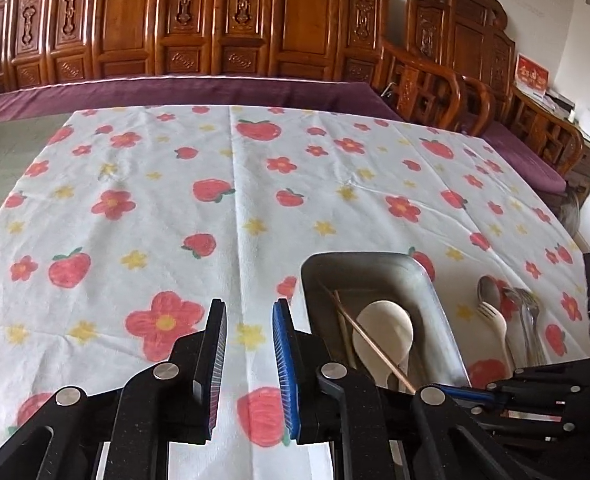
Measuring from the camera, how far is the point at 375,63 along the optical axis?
3.823ft

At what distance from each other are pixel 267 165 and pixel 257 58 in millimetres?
862

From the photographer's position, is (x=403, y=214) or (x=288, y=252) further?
(x=403, y=214)

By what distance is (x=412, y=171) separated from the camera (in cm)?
52.1

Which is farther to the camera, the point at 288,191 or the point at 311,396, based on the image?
the point at 288,191

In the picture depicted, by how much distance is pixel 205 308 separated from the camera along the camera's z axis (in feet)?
0.90

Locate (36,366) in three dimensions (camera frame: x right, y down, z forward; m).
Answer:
(-0.211, 0.111, 0.191)

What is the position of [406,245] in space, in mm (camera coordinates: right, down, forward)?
(137, 7, 383)

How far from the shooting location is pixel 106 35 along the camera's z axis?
898 millimetres

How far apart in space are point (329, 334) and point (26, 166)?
500 mm

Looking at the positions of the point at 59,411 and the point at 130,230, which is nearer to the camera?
the point at 59,411

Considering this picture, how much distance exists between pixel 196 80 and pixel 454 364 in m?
1.10

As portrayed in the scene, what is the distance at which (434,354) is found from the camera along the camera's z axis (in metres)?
0.25

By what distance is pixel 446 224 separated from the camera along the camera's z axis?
1.416 ft

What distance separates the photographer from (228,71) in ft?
3.60

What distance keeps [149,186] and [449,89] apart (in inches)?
33.57

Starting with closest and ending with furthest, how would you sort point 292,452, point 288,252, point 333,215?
1. point 292,452
2. point 288,252
3. point 333,215

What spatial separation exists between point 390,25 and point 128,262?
1.40m

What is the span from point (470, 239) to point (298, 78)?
979 mm

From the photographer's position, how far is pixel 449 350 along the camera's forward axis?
232 mm

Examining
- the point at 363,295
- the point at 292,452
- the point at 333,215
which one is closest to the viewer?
the point at 292,452

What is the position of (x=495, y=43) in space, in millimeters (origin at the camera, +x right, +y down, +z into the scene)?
(1048, -944, 1168)

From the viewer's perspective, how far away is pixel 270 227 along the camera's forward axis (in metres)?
0.36
